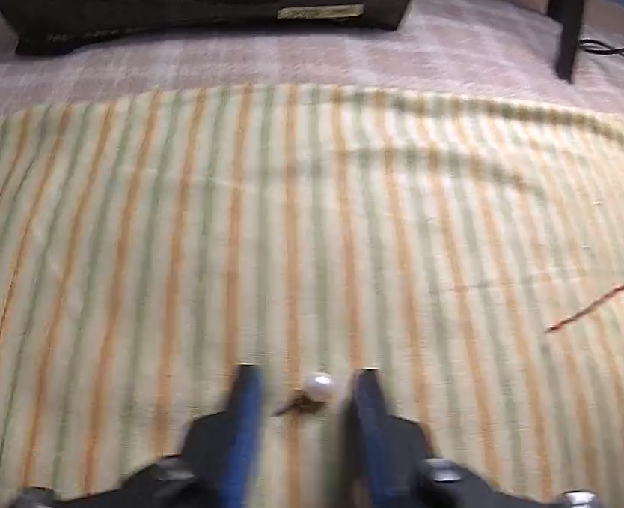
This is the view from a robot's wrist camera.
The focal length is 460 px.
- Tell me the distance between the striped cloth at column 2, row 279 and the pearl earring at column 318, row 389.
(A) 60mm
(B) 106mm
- B
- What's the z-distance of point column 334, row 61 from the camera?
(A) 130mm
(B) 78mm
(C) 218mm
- C
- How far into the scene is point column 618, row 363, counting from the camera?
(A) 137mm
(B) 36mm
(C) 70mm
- A
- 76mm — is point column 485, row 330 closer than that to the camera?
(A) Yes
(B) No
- B
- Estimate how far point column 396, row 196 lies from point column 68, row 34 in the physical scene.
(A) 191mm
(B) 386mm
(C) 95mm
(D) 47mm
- A
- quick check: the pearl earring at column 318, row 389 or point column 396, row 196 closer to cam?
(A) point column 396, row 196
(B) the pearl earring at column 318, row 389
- B
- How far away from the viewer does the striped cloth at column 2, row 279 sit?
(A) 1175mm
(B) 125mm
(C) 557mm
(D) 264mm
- B
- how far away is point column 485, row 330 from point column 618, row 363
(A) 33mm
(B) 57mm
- B
